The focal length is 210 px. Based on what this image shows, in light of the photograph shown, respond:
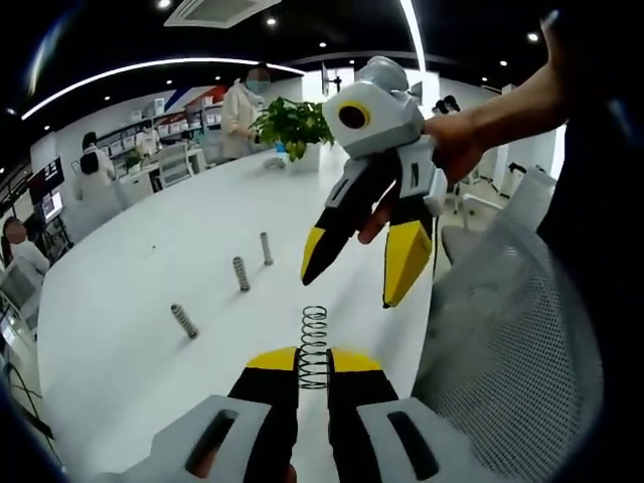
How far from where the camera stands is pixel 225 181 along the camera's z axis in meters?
0.825

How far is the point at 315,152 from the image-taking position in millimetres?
804

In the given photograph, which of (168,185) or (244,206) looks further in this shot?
(168,185)

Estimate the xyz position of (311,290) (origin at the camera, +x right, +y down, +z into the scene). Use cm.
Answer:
(-0.8, 5.8, 30.7)

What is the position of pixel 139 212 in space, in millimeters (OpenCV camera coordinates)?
(-737, -158, 648)

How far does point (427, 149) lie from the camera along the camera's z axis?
131mm

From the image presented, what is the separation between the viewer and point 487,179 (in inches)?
148.49

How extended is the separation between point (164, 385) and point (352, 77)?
627.0cm

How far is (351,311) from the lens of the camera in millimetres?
273

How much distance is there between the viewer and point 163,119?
3376mm

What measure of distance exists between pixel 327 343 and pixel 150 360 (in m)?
0.243

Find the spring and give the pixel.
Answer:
(315, 344)

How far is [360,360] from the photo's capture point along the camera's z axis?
0.284 feet

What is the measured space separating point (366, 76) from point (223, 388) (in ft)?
1.078

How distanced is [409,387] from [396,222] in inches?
7.11

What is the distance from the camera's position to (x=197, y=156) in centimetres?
247.0

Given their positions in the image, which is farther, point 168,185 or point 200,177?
point 168,185

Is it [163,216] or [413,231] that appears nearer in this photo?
[413,231]
